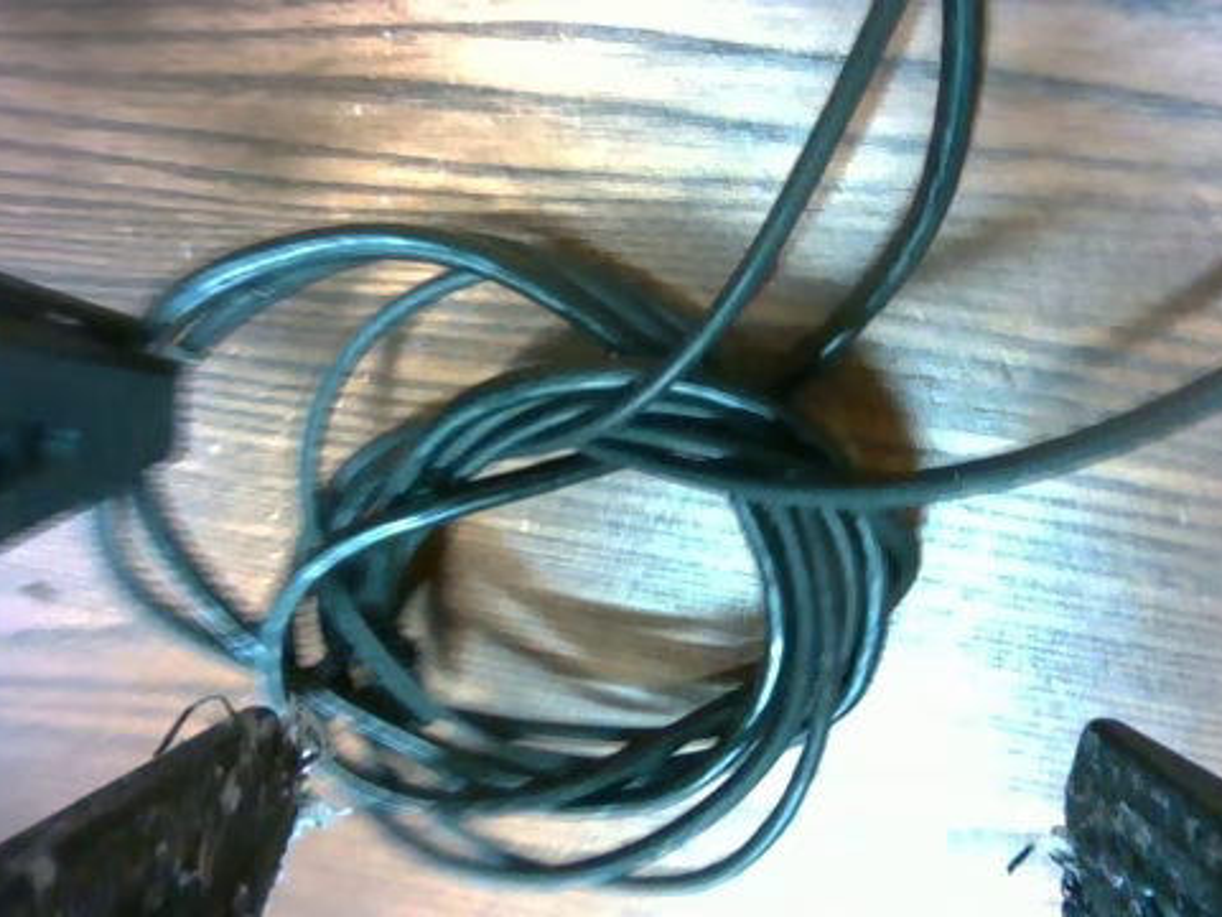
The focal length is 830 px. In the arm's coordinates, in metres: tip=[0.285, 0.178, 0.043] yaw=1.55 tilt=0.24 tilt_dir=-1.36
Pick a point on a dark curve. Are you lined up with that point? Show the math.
Dark curve: at (655, 416)
Spot straight below the gripper: (758, 547)
Offset right in the picture ≈ -0.017 m
Offset up in the picture ≈ 0.020 m
Picture right, in the arm's axes = (cos(yaw), sin(yaw)) = (cos(1.55), sin(1.55)) = (0.021, 1.000)
Picture up, in the arm's axes = (-sin(yaw), cos(yaw)) = (-1.000, 0.021)
Move = offset right × picture right + offset up × picture up = -0.017 × (0.021, 1.000) + 0.020 × (-1.000, 0.021) = (-0.020, -0.017) m
Target = tip + move = (0.285, 0.178) + (-0.020, -0.017) = (0.265, 0.161) m
Distance to move = √((-0.020)² + (-0.017)²) = 0.026 m
Lined up (within 0.02 m)? 0.026 ≥ 0.02, so no
